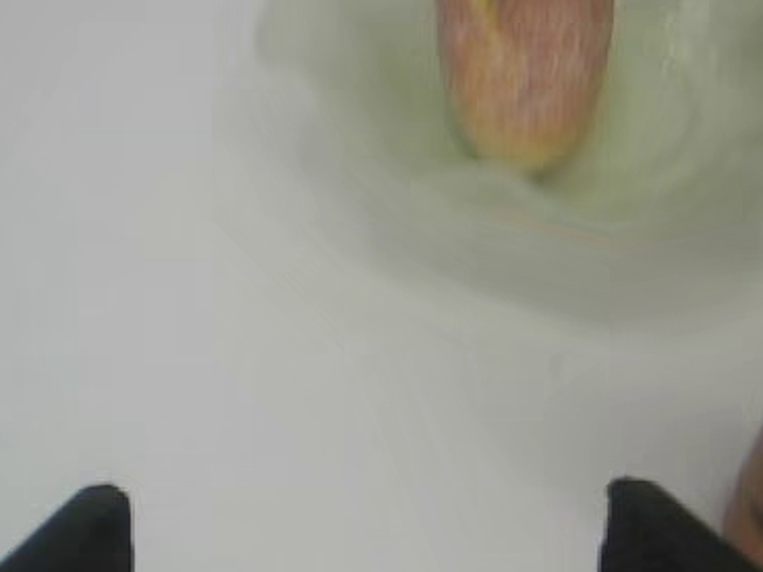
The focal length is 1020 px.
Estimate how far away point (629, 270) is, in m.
0.338
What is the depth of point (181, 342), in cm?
33.4
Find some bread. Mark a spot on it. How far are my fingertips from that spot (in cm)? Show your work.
Where the fingertips would meet: at (365, 555), depth ≈ 12.0 cm
Bread: at (525, 1), depth ≈ 34.7 cm
Ahead = object depth - fingertip depth = 34.7 - 12.0 = 22.7 cm
Right of the fingertips ≈ 5.9 cm
Down from the fingertips ≈ -12.9 cm
Straight-line distance = √(ahead² + right² + down²) = √(22.7² + 5.9² + (-12.9)²) = 26.8 cm
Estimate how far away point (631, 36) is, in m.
0.412
